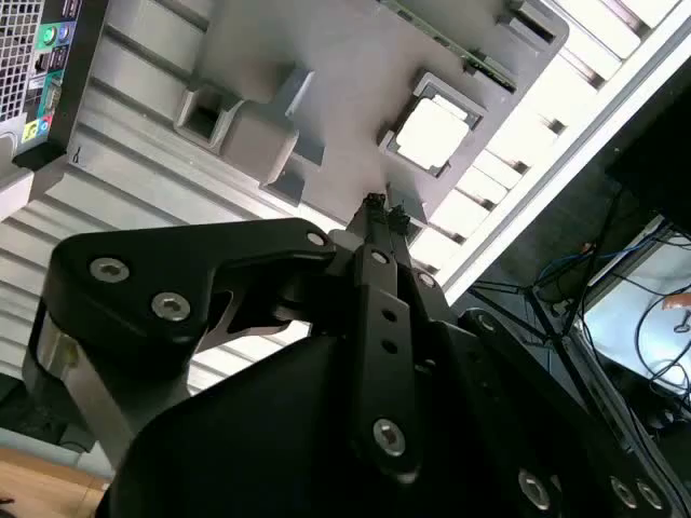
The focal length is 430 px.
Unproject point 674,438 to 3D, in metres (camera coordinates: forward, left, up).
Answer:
(1.660, -1.295, -0.712)

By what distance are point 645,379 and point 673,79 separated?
1.021 meters

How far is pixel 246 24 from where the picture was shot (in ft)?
0.957

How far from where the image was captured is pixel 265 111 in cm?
19.4

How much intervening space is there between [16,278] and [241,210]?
9.68 inches

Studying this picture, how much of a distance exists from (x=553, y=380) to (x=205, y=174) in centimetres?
31.8

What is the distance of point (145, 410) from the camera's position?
0.216 feet

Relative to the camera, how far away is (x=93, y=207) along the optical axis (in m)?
0.376

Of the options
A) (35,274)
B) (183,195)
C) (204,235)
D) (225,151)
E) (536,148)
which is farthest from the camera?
(35,274)

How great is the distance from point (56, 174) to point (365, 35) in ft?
0.852

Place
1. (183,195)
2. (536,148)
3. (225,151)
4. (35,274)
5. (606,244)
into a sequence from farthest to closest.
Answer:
(606,244) → (35,274) → (183,195) → (536,148) → (225,151)

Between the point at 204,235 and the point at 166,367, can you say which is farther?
the point at 204,235

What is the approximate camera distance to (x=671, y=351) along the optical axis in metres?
1.417

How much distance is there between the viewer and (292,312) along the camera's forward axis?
0.364ft

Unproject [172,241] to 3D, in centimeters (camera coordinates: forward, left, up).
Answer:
(8.8, 3.5, 0.3)

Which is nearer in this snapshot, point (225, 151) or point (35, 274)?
point (225, 151)

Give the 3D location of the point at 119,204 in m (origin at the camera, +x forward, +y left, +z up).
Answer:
(0.373, 0.197, 0.046)

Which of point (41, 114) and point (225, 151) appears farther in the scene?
point (41, 114)

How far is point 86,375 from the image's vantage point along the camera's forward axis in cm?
7.1

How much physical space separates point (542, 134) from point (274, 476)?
0.346m

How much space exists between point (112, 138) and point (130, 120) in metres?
0.023

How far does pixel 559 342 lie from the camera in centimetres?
110.2

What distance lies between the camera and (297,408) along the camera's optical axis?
0.070 metres
